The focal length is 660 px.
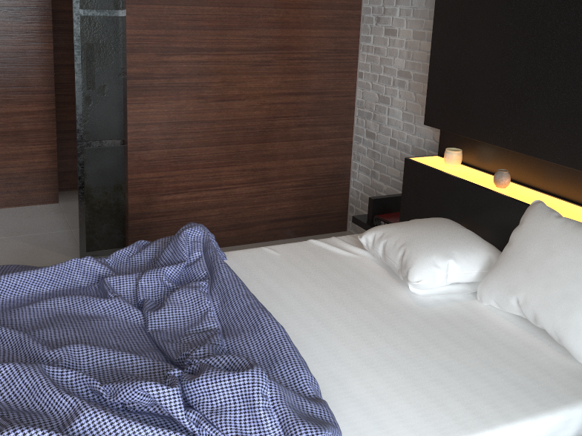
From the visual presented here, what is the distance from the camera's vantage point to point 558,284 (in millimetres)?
2291

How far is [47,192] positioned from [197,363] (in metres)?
3.44

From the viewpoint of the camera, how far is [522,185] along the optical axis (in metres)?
3.00

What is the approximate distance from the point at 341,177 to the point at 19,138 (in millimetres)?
2296

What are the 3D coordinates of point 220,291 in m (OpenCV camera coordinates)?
(-0.24, 0.24, 2.21)

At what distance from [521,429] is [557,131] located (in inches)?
50.4

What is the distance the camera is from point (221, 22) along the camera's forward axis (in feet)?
12.1

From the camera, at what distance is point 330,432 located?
1.57 meters

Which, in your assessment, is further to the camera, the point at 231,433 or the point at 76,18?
the point at 76,18

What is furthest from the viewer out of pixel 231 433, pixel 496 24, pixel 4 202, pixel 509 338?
pixel 4 202

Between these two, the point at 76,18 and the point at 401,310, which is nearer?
the point at 401,310

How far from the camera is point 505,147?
2.93 metres

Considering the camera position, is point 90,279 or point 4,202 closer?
point 90,279

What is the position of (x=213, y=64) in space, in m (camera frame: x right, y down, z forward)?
(-0.45, -0.90, 3.76)

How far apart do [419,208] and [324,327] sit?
121 cm

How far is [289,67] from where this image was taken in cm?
399

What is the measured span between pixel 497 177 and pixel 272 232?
1.75 meters

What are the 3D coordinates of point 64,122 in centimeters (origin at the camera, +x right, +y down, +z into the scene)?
(-175, -73, 495)

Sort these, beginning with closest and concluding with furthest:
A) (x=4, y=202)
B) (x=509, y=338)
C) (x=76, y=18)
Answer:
(x=509, y=338), (x=76, y=18), (x=4, y=202)

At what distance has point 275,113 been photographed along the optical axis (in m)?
4.05

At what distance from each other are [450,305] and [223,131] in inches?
74.5

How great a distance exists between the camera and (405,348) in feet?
7.39

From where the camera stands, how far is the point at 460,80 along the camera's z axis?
312 centimetres
